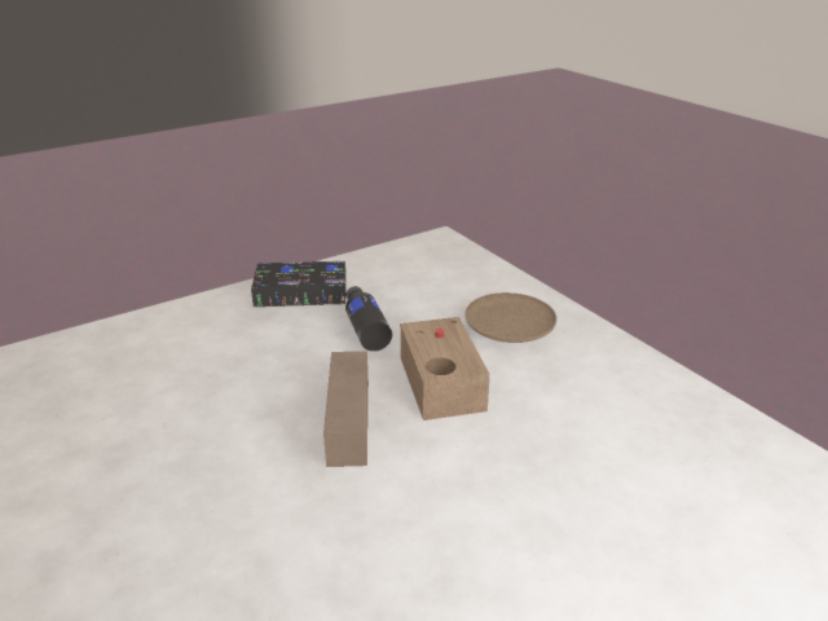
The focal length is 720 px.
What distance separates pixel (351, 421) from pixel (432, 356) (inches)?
~6.8 inches.

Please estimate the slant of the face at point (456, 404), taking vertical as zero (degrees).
~0°.

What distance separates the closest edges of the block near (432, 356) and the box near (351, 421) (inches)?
~2.4 inches.

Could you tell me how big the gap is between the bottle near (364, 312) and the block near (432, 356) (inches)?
~1.2 inches.

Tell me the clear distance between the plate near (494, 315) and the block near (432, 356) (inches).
~1.9 inches.

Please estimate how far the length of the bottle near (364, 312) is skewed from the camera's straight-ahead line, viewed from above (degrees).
~17°.

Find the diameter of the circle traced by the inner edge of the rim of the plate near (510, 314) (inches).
~5.9 inches.

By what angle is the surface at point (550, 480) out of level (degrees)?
~0°.

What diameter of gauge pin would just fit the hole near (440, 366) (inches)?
~1.7 inches.

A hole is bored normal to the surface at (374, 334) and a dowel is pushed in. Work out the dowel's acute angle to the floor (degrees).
~0°.

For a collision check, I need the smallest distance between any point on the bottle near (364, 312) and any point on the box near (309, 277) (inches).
~0.5 inches.

